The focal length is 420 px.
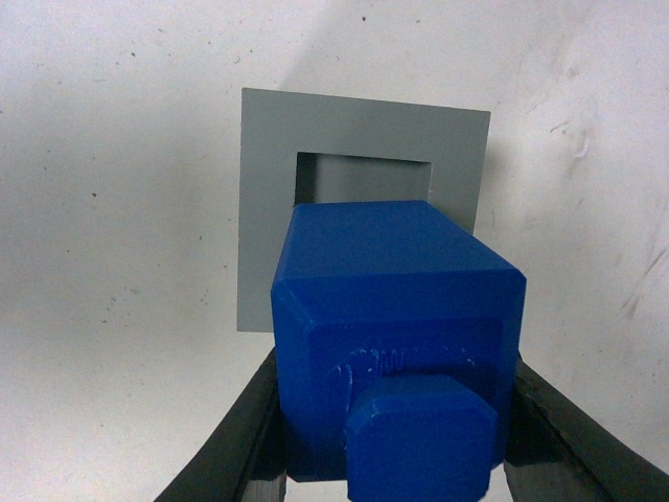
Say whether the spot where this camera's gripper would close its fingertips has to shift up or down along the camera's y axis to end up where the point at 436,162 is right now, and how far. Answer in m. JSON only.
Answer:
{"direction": "up", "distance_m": 0.057}

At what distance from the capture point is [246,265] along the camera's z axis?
157mm

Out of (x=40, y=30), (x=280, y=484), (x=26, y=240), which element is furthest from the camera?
(x=26, y=240)

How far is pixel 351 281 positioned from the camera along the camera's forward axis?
7.2 cm

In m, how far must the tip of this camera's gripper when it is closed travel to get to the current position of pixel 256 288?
0.07

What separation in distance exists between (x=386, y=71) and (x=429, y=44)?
0.088ft

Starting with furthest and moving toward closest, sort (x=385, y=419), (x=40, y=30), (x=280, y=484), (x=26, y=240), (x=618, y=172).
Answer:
(x=618, y=172) → (x=26, y=240) → (x=40, y=30) → (x=280, y=484) → (x=385, y=419)

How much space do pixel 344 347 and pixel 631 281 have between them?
26.9 centimetres

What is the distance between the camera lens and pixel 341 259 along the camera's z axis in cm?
8.1

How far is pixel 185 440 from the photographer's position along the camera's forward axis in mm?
261

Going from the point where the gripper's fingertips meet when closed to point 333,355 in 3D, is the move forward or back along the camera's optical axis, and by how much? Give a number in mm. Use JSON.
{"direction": "back", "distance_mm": 30}

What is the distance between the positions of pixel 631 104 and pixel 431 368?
0.25m

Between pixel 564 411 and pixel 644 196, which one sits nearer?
pixel 564 411

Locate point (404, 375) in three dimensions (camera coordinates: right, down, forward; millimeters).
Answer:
(12, 21, 71)

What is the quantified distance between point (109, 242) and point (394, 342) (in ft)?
0.69

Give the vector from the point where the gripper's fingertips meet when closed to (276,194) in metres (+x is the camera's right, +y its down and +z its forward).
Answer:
(-0.029, -0.045, 0.052)

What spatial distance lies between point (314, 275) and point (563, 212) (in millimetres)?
227

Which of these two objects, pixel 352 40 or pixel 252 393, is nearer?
pixel 252 393

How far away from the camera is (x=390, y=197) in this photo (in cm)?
16.1

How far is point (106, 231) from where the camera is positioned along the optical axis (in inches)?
8.95

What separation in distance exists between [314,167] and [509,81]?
0.14 meters

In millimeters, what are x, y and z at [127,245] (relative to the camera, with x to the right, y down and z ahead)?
(-116, -6, 230)

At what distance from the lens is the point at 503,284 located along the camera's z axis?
0.07 meters

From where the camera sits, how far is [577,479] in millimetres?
65

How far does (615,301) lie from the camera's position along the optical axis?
0.27m

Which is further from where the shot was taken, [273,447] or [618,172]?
[618,172]

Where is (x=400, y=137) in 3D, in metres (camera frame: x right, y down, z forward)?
(0.024, -0.043, 0.151)
